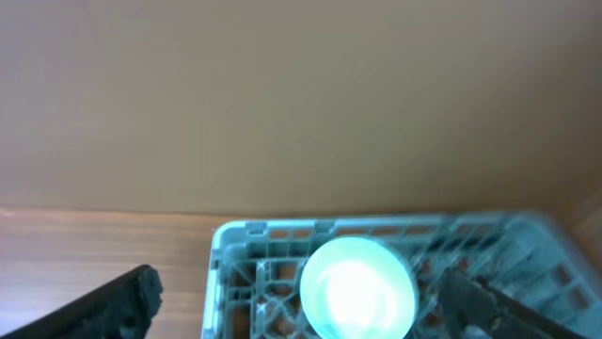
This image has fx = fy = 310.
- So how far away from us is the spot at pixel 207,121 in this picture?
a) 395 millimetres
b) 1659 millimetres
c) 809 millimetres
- a) 395 millimetres
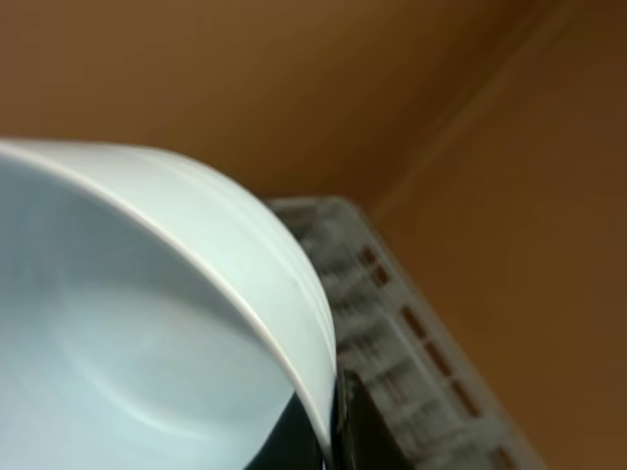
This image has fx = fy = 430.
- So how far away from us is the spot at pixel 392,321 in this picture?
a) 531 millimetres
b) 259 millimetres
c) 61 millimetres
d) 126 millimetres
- a) 531 millimetres
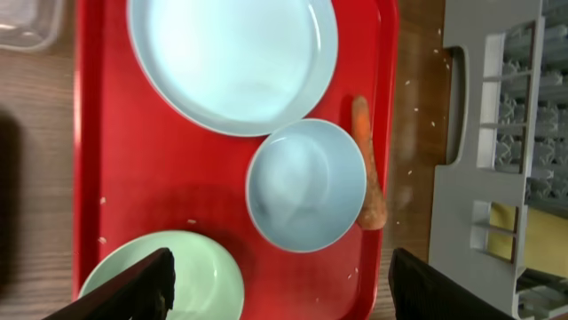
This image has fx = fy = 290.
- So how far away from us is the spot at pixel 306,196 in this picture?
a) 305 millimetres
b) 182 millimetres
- a) 305 millimetres
